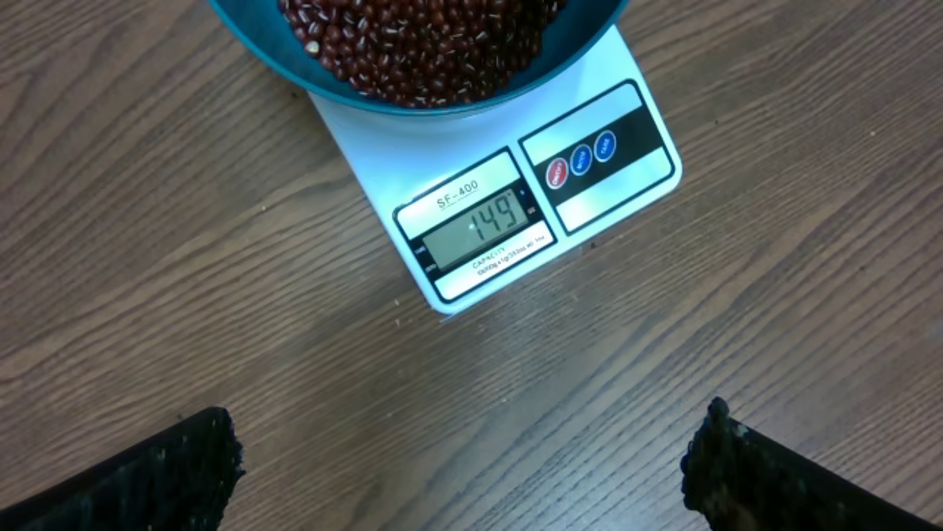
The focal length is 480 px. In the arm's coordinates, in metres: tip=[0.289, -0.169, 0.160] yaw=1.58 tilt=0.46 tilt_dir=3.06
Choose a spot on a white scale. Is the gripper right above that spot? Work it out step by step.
White scale: at (516, 193)
Where the gripper would land: (458, 331)
Offset right in the image ≈ 0.028 m
Offset up in the image ≈ 0.072 m
Image right, in the arm's axes = (cos(yaw), sin(yaw)) = (cos(1.58), sin(1.58)) = (-0.009, 1.000)
Image up, in the arm's axes = (-sin(yaw), cos(yaw)) = (-1.000, -0.009)
Move = offset right · image right + offset up · image up = 0.028 · (-0.009, 1.000) + 0.072 · (-1.000, -0.009) = (-0.072, 0.027) m
Target = tip + move = (0.289, -0.169) + (-0.072, 0.027) = (0.217, -0.142) m
Distance to move = √((-0.072)² + 0.027²) = 0.077 m
Lined up (within 0.02 m)? 0.077 ≥ 0.02, so no
